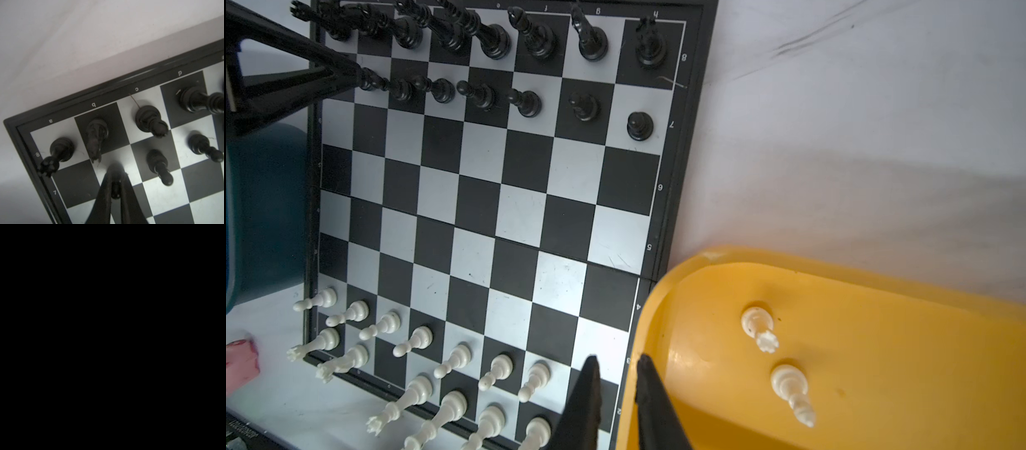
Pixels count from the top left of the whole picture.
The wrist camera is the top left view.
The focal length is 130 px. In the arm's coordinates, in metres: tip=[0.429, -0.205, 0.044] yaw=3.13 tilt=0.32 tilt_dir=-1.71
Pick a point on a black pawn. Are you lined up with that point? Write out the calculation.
Black pawn: at (116, 189)
Going straight down, the gripper lands at: (114, 170)
Error right in the image ≈ 0.000 m
Error up in the image ≈ 0.003 m
Image right, in the arm's axes = (cos(yaw), sin(yaw)) = (cos(3.13), sin(3.13)) = (-1.000, 0.012)
Image up, in the arm's axes = (-sin(yaw), cos(yaw)) = (-0.012, -1.000)
Move = error right · image right + error up · image up = 0.000 · (-1.000, 0.012) + 0.003 · (-0.012, -1.000) = (0.000, -0.003) m
Target = tip + move = (0.429, -0.205) + (0.000, -0.003) = (0.429, -0.208) m
Distance to move = √(0.000² + (-0.003)²) = 0.003 m
Lined up (within 0.02 m)? 0.003 < 0.02, so yes
